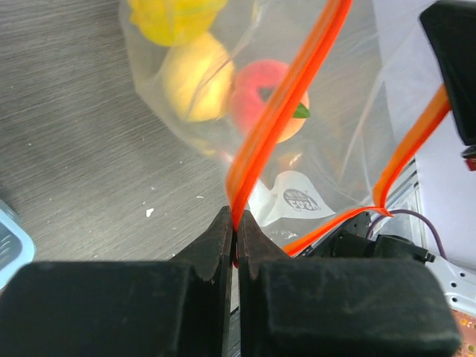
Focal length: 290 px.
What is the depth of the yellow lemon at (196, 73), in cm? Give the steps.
Physical size ≈ 8.7 cm
Opposite edges: (184, 45), (216, 118)
Apparent size = √((216 - 184)² + (118 - 45)²) = 80 px
Depth = focal length · physical size / apparent size = 290 · 8.7 / 80 = 31.5 cm
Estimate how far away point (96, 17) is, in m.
0.278
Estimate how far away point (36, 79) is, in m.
0.257
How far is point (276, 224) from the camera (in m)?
0.441
